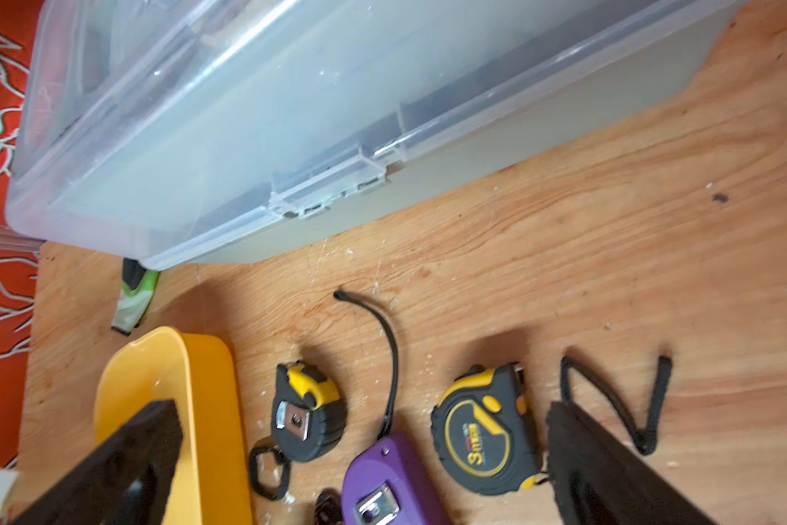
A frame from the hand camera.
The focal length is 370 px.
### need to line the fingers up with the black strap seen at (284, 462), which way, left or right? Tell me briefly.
Left, I think.

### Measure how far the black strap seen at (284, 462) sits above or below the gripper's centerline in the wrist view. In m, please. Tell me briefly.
About 0.250 m down.

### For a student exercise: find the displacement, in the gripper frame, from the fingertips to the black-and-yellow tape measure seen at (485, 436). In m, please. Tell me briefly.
The move is 0.069 m right, 0.125 m down and 0.083 m forward.

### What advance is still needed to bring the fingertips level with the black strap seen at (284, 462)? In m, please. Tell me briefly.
Looks like 0.143 m.

